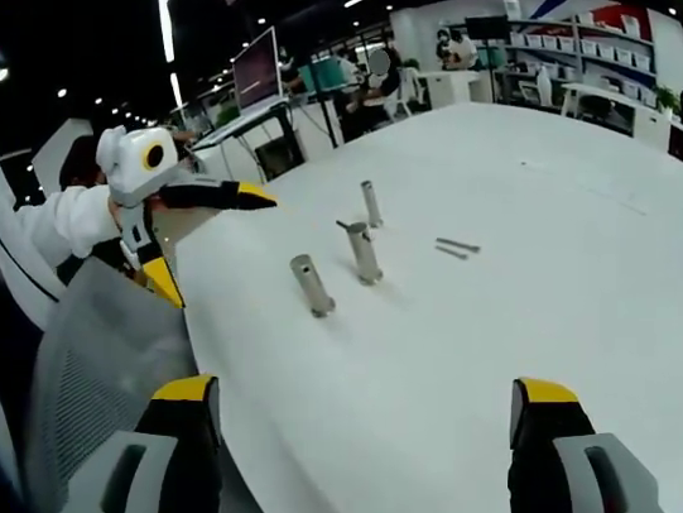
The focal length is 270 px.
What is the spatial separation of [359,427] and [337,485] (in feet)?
0.16

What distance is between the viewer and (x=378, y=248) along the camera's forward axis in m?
0.32

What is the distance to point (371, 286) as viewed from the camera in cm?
27.0

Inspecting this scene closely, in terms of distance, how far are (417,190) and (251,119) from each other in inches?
19.60

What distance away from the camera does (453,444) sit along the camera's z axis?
13.3 cm

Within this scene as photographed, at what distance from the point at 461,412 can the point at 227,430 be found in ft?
0.63

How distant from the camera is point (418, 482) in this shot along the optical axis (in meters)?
0.12

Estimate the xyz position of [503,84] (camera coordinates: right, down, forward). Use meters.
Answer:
(2.379, -2.618, 2.839)

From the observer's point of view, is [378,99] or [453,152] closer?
[453,152]

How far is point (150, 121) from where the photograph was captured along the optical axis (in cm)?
343.3

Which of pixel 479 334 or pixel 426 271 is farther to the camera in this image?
pixel 426 271

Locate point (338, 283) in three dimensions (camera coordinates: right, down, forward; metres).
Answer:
(-0.003, 0.029, 0.287)

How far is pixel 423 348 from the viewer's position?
200 millimetres

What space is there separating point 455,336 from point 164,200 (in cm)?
32.4

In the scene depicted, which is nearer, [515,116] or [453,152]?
[453,152]

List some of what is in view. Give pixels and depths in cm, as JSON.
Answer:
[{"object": "pins", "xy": [364, 252], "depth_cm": 24.7}]

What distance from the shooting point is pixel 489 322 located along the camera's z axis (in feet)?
0.64

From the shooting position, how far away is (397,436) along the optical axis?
5.94 inches
